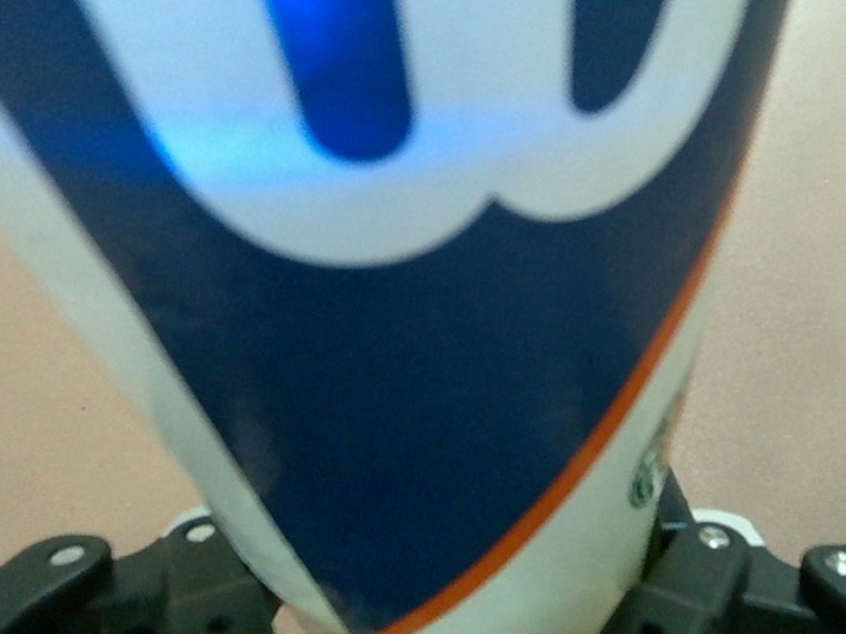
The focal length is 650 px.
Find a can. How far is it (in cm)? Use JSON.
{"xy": [448, 261], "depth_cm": 5.3}
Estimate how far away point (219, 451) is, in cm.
6.3
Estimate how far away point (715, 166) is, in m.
0.06
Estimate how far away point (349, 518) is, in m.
0.07
